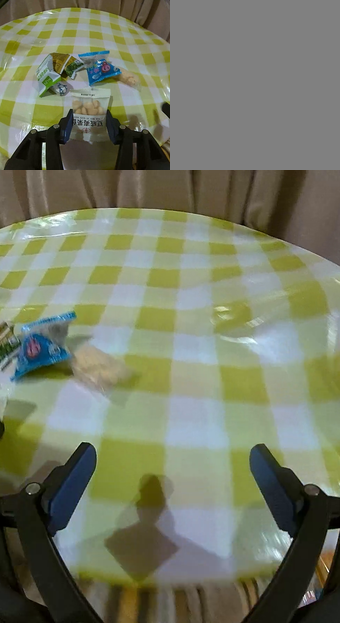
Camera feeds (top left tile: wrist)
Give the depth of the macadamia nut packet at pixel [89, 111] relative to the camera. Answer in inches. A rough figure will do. About 4 in.
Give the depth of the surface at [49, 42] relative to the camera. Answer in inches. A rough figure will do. About 10 in.
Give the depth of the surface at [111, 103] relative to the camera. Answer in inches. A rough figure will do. About 6 in.
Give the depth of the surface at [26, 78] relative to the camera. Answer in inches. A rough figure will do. About 6 in.
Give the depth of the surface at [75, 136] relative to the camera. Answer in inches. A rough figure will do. About 4 in.
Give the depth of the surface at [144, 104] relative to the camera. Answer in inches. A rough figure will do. About 6 in.
